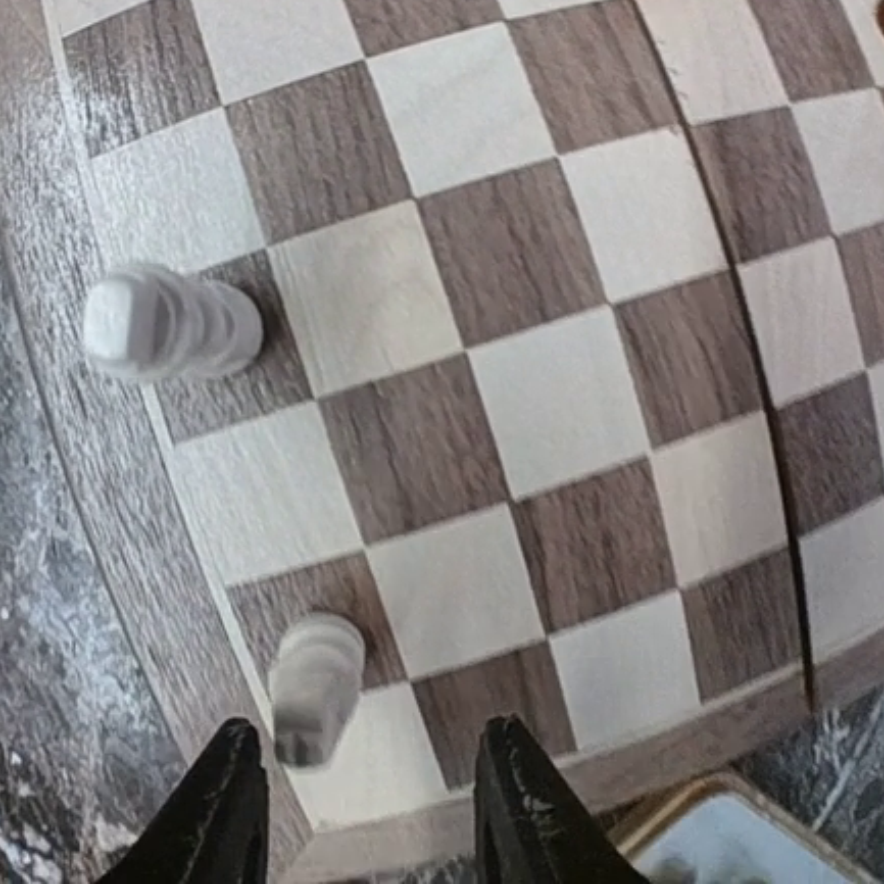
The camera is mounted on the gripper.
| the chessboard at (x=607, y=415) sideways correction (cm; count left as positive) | -4.6 |
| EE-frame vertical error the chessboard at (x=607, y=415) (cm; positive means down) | -2.7 |
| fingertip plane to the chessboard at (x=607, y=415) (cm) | 5.5 |
